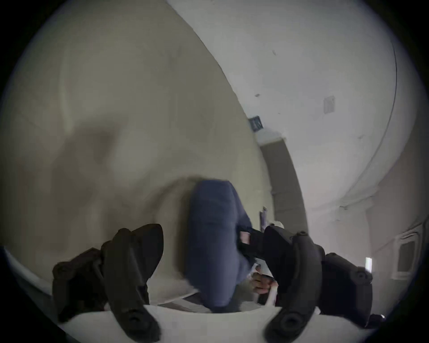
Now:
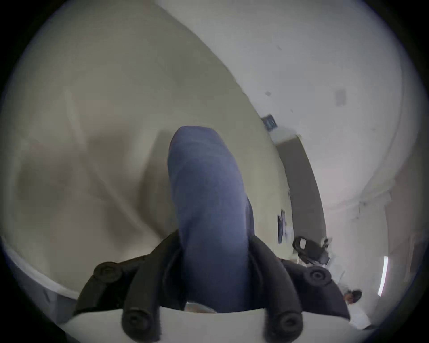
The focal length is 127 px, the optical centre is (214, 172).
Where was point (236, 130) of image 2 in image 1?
[223, 118]
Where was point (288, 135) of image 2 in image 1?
[273, 137]
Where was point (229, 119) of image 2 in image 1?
[216, 106]
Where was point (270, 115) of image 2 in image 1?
[257, 117]
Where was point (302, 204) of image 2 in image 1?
[284, 205]
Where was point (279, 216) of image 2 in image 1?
[261, 213]
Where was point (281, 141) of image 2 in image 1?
[266, 143]
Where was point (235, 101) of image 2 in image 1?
[223, 94]
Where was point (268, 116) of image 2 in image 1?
[255, 117]
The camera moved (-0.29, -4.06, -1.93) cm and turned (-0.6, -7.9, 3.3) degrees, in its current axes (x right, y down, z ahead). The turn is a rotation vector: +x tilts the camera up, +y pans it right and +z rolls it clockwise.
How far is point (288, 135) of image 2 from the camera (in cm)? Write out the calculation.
Match in image 1: (273, 137)
Lens distortion: too large to triangulate
Depth by eye ≈ 126.8 cm
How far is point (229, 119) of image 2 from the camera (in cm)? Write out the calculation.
Match in image 1: (216, 106)
Lens distortion: too large to triangulate
Depth by eye ≈ 35.7 cm
